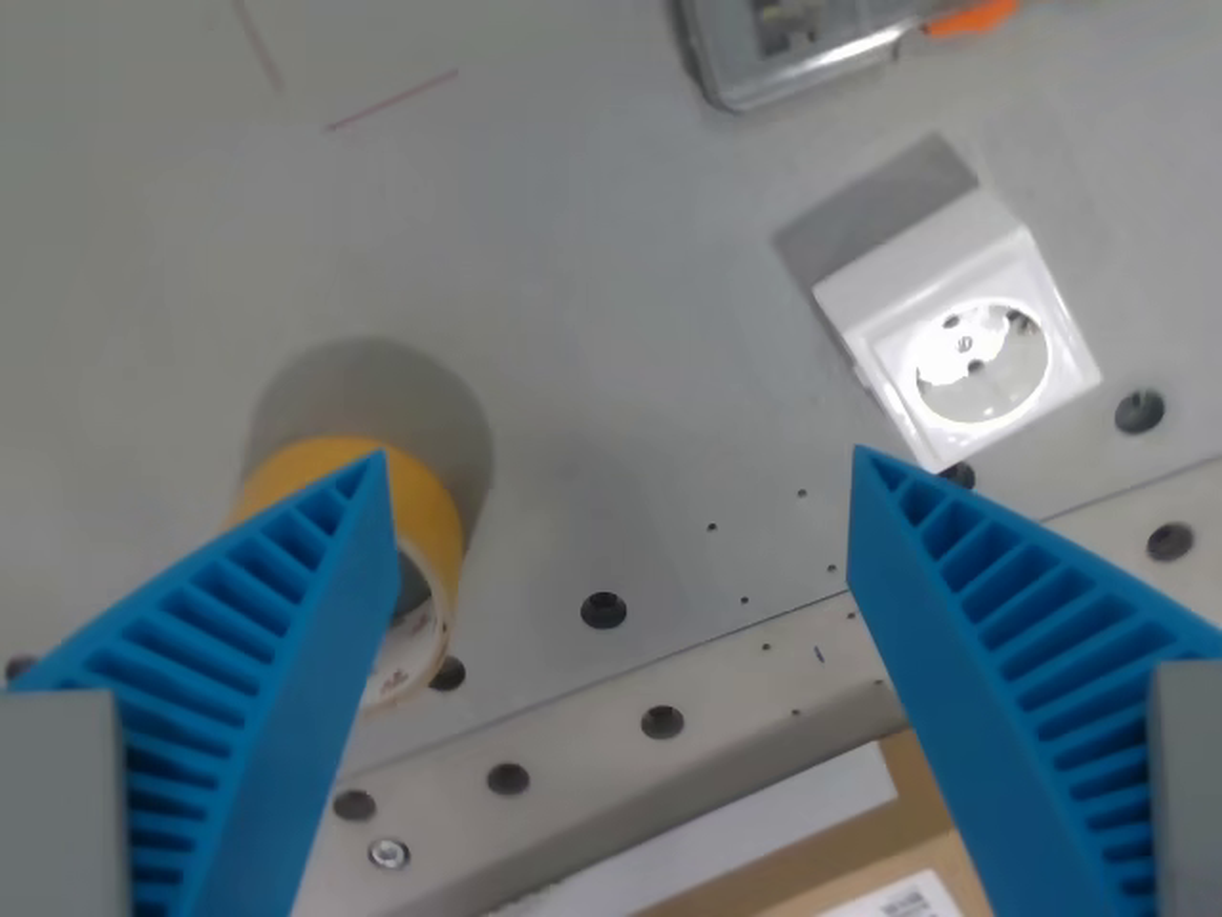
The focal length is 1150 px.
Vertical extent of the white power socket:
0.051 metres.
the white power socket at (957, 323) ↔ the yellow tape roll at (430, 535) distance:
0.186 metres.
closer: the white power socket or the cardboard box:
The white power socket.
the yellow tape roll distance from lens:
0.392 metres.
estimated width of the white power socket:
0.062 metres.
